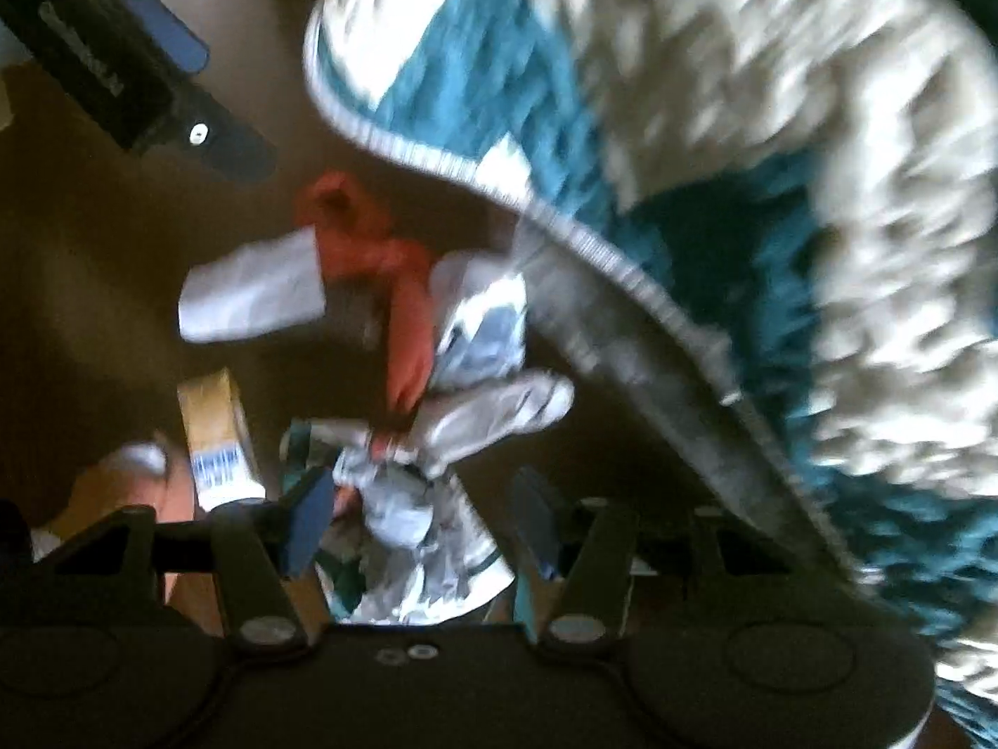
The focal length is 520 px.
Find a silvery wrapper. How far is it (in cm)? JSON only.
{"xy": [476, 289], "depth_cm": 36.1}
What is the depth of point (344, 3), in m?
0.214
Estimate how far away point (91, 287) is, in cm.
53.3
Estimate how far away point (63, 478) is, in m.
0.450
